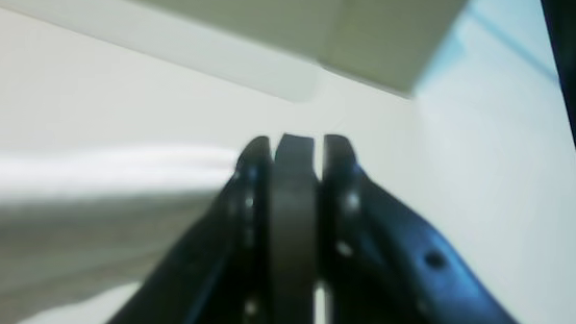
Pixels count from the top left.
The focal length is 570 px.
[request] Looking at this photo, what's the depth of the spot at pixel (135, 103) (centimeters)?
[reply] 49.0 cm
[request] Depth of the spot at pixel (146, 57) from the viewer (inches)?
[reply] 20.6 in
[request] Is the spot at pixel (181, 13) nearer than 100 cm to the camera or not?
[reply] yes
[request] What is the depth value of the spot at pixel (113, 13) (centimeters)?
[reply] 54.0 cm
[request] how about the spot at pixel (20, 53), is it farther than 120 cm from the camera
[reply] no
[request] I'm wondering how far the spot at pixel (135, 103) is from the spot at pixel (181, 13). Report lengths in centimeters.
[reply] 11.3 cm
